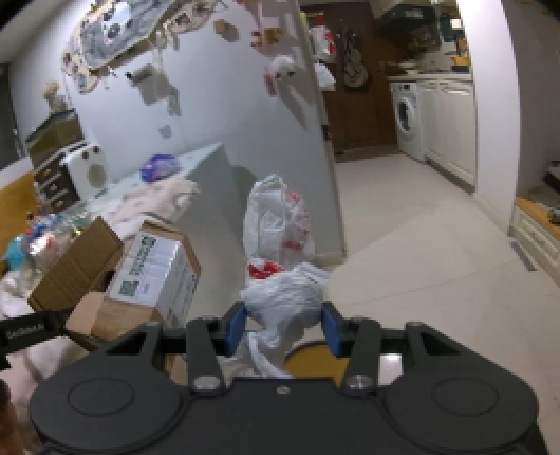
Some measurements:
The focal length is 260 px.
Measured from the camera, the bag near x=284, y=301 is 13.0 cm away.
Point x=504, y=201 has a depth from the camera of 113.4 cm.
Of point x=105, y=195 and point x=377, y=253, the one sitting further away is point x=377, y=253.
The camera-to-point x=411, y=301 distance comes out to 103.0 cm.
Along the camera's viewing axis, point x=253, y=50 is 83.2 cm out.
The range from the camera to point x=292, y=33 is 78.9 cm.
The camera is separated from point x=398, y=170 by 227.8 cm.
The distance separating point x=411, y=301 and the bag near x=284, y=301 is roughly 108.1 cm.
